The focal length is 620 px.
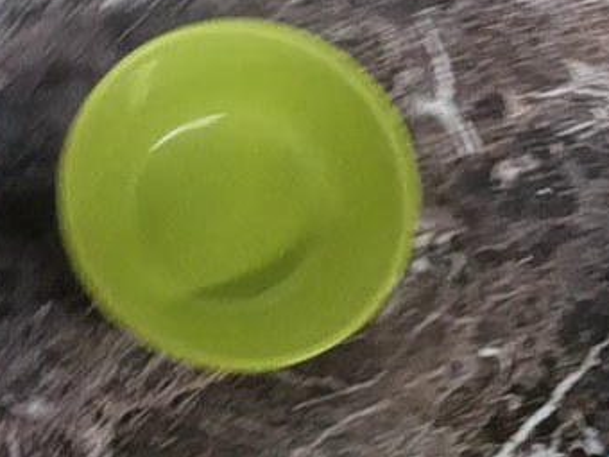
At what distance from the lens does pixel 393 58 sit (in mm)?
270

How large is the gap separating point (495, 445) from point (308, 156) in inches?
5.72

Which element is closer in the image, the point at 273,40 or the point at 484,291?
the point at 273,40

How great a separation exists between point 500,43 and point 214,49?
0.158 m

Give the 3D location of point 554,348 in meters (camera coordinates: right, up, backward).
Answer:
(0.113, -0.056, -0.261)

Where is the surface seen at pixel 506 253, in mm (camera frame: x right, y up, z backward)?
(89, -12, -264)

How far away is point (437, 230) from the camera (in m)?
0.258

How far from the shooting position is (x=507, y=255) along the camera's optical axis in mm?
264

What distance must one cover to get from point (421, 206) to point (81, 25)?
0.538 feet

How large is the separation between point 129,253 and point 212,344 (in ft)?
0.147

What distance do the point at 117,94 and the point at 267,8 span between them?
10.0 cm

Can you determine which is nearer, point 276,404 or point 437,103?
point 276,404

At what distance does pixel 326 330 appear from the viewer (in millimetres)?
190

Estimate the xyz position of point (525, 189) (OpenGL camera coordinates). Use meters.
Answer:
(0.103, 0.017, -0.274)

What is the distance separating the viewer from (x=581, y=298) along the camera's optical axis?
0.884 feet

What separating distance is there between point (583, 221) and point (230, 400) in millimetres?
184

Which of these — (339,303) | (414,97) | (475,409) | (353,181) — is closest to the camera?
(339,303)

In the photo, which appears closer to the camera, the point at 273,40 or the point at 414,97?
the point at 273,40

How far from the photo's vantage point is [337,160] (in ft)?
0.736

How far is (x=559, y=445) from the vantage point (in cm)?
25.2

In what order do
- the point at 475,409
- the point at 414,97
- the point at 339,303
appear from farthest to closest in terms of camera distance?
the point at 414,97 → the point at 475,409 → the point at 339,303

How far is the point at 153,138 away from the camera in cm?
21.5

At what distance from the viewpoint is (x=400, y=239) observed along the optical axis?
19.7cm
